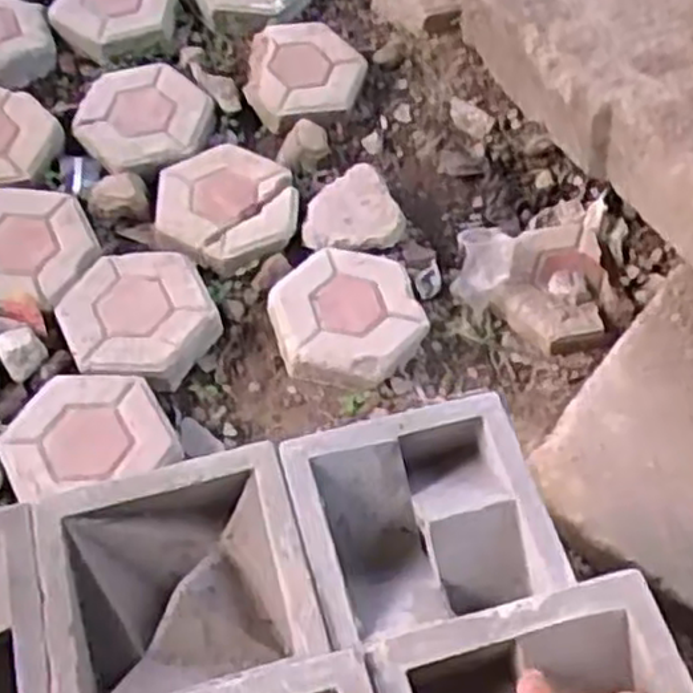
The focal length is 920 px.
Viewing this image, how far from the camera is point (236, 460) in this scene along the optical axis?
752 millimetres

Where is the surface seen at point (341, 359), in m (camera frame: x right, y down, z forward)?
(-0.006, 0.016, 1.205)

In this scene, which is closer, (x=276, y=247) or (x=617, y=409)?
(x=617, y=409)

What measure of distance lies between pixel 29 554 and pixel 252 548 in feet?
0.57

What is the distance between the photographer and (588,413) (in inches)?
44.77

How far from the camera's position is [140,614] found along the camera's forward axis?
0.74 metres

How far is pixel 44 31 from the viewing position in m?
1.45

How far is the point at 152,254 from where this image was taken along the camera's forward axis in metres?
1.27

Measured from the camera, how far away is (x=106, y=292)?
1239 mm

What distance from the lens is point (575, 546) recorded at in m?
1.08

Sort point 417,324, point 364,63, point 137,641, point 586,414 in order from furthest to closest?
point 364,63
point 417,324
point 586,414
point 137,641

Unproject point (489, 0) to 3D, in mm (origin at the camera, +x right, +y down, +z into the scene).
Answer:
(216, -523, 1381)

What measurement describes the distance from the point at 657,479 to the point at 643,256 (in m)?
0.42

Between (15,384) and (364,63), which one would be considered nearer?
(15,384)

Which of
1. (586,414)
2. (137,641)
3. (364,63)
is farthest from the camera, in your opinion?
(364,63)

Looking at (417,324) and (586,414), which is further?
(417,324)

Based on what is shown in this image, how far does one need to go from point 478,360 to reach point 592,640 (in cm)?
69.1

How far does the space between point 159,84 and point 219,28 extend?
18.8cm

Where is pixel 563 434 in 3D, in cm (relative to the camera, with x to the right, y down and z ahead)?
(26.4, 10.7, 111.7)

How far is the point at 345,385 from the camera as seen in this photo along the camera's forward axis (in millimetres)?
1227

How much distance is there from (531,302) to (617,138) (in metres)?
0.26

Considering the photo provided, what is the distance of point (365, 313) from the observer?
4.127ft

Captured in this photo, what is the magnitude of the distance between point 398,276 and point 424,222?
0.15m
